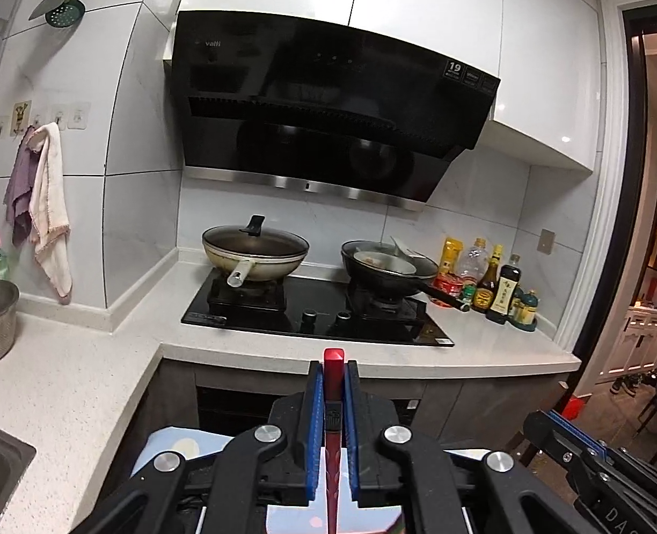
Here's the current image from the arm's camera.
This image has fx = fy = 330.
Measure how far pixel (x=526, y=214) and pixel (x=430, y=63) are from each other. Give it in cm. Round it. 91
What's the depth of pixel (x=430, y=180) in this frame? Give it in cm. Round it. 111
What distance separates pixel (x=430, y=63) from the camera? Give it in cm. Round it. 72
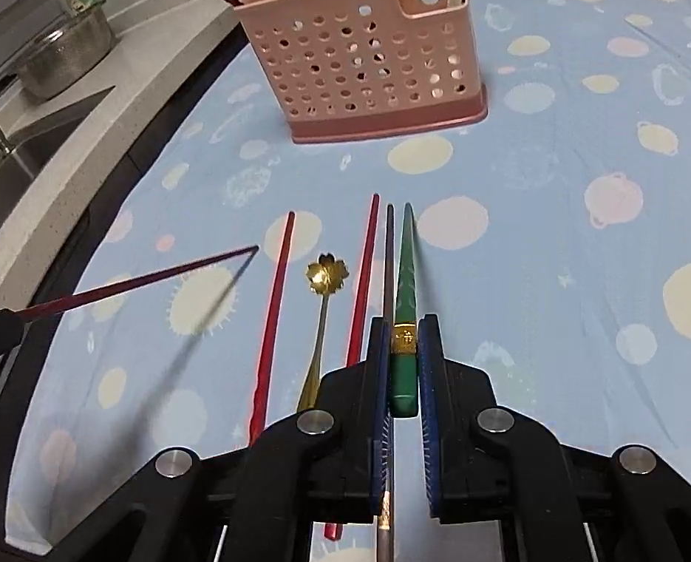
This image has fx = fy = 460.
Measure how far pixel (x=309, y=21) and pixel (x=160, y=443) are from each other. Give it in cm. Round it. 32
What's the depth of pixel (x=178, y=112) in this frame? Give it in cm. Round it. 60
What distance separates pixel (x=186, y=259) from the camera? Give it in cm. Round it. 37
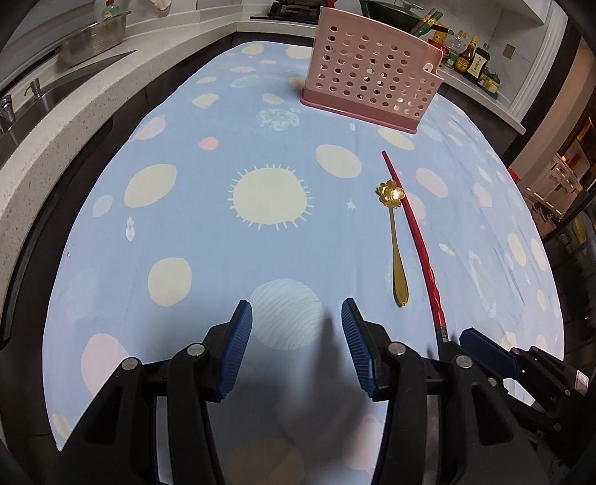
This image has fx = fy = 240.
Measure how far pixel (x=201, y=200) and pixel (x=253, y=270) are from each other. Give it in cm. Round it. 7
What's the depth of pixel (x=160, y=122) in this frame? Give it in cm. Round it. 21
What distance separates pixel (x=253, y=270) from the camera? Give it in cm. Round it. 15
